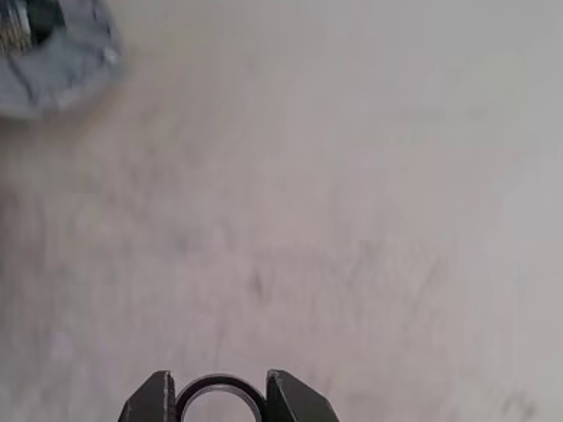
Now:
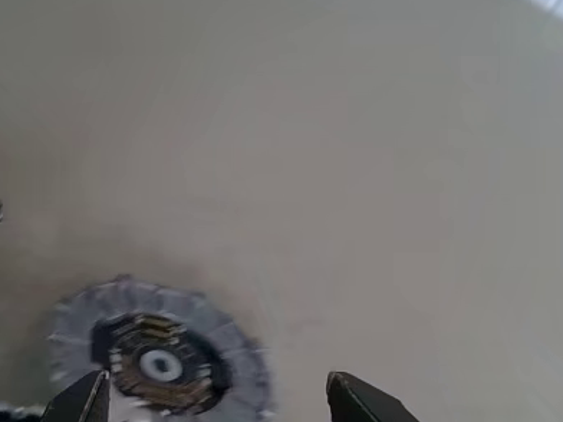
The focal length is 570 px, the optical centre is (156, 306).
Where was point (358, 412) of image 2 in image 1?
on the gripper
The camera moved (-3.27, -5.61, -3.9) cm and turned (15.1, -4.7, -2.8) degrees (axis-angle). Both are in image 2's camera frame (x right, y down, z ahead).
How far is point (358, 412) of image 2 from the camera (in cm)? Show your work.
Match in image 1: it moves with the camera, so can't triangulate
Depth: about 8.9 cm
